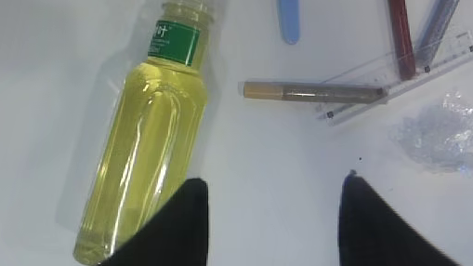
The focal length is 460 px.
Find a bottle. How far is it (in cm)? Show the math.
Position in the image: (143, 164)
Edge pixels: (114, 118), (192, 143)
Apparent span = sqrt((192 - 114)^2 + (143 - 118)^2) = 82 px
True span ≈ 5.5 cm
Distance = focal length * true span / apparent span = 460 * 5.5 / 82 = 30.9 cm
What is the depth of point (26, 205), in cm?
34.3
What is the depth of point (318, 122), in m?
0.40
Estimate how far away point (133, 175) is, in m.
0.31
